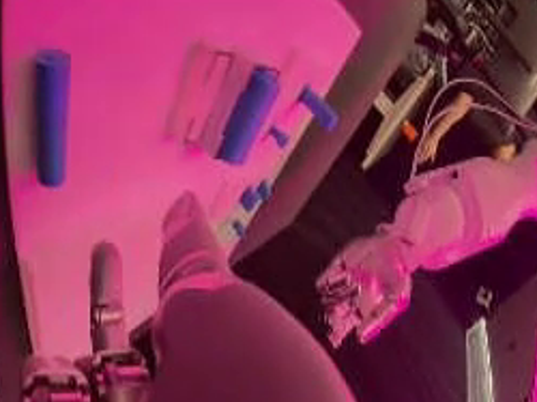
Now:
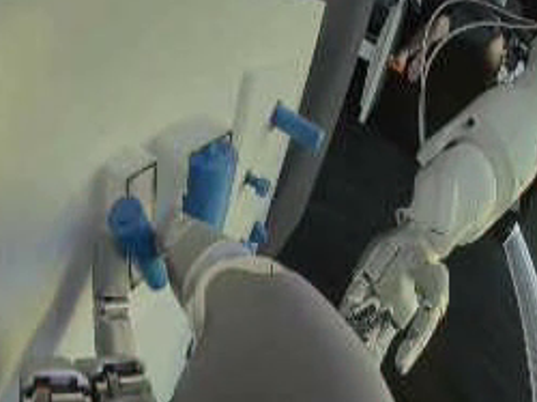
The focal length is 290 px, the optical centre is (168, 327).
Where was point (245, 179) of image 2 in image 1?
[271, 130]
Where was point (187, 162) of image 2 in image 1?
[248, 67]
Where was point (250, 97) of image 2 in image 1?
[291, 66]
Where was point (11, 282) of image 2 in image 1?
[122, 72]
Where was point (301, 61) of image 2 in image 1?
[331, 66]
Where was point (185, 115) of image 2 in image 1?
[251, 46]
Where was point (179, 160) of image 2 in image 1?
[245, 66]
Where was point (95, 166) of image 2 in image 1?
[196, 36]
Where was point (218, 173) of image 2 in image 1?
[267, 88]
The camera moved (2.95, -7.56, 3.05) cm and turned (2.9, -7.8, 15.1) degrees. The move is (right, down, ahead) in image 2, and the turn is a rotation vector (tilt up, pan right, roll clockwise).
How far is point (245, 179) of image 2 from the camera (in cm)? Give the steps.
Match in image 1: (271, 130)
Lens distortion: too large to triangulate
Depth by eye ≈ 22.2 cm
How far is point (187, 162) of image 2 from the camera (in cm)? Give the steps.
Match in image 1: (248, 67)
Lens distortion: too large to triangulate
Depth by eye ≈ 12.6 cm
